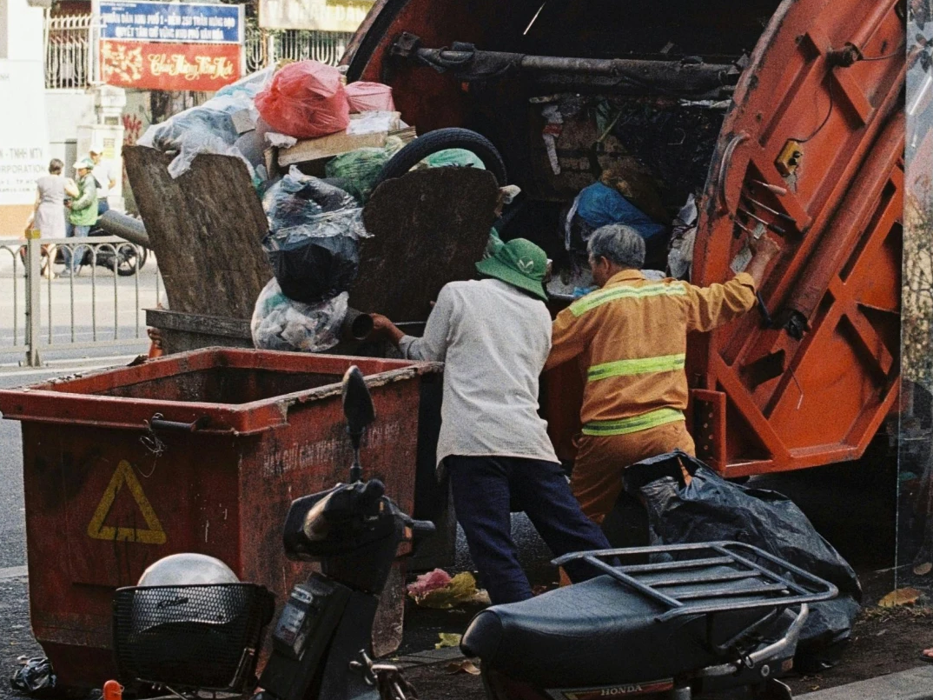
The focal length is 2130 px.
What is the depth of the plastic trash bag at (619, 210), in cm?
713.7
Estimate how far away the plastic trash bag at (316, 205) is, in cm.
650.0
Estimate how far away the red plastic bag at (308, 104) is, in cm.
686.7
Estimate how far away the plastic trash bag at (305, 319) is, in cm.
591.0
